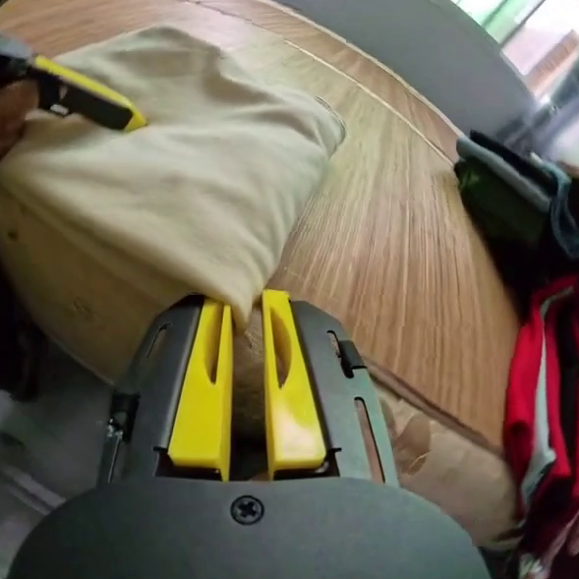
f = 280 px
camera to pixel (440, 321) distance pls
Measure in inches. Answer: 13.7 inches
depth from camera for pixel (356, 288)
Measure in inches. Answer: 11.2 inches
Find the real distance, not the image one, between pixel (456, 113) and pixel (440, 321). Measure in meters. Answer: 2.060 meters
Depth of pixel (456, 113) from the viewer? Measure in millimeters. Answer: 1568 millimeters
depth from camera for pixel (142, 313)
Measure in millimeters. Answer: 177 millimeters
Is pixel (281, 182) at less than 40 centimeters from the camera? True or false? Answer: True
